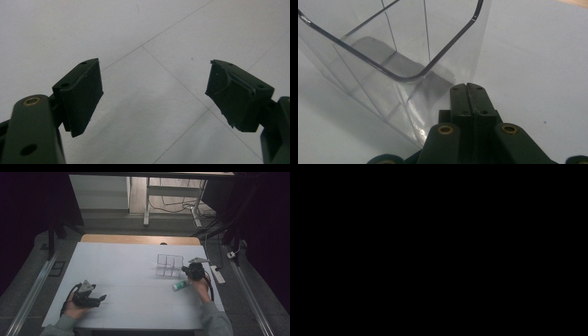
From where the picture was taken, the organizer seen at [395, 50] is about 20.2 centimetres away.
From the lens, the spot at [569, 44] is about 19.3 centimetres away.
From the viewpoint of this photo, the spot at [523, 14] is 22.1 centimetres away.
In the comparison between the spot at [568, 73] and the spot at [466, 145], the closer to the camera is the spot at [466, 145].
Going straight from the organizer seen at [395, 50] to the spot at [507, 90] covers 12.0 centimetres.
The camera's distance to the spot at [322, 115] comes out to 15.3 centimetres.
